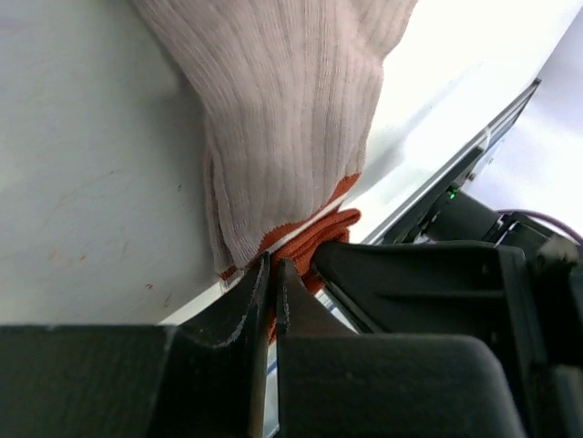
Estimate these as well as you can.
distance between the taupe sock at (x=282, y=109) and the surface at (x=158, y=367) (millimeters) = 72
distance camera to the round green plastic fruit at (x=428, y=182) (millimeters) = not in this picture
